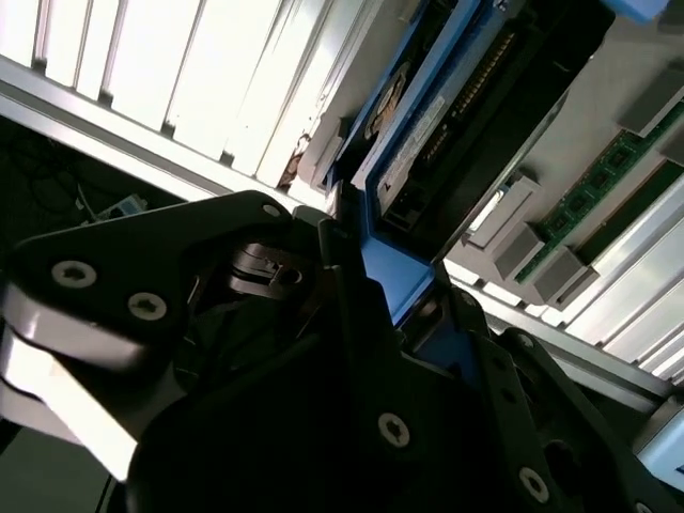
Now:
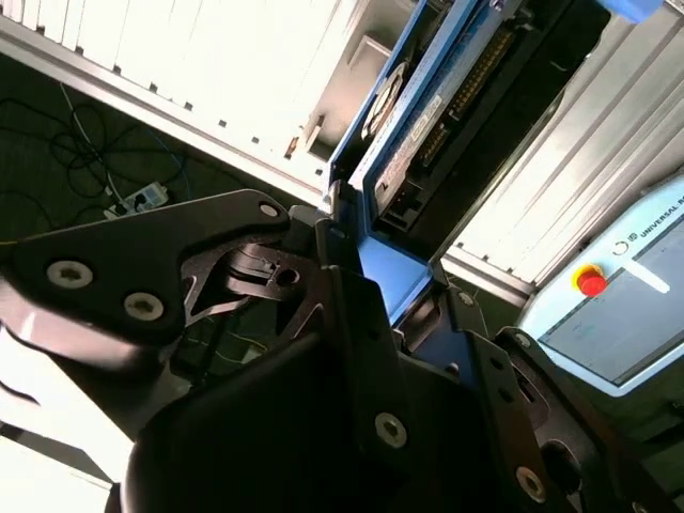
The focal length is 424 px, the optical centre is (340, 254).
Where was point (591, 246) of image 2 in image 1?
out of view
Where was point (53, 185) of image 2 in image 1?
[15, 198]
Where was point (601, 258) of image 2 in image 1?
out of view
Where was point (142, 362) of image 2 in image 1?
on the gripper
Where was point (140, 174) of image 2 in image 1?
[115, 186]
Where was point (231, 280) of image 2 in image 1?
moved
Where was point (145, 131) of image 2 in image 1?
hidden
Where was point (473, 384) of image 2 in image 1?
on the gripper
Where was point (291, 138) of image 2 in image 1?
[289, 157]
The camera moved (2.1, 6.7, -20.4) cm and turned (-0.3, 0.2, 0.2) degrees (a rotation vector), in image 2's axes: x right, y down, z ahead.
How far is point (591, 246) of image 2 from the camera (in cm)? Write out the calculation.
Match in image 1: out of view, so can't triangulate
Depth by eye: about 49.4 cm
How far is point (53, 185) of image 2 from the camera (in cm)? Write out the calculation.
Match in image 1: (15, 198)
Lens distortion: small
Corrected for the turn = (15, 198) rotated by (0.3, -0.2, -0.2) degrees = (12, 197)
Shift in x = 12 - 53 = -41 px
Pixels from centre = 12 - 340 = -328 px
Depth = (focal length * move right - pixels from centre * move ahead) / shift = (424 * 2.1 - (-328) * (-20.4)) / (-41) = (890.4 - 6691.2) / (-41) = -5800.8 / (-41) = 141.5 cm
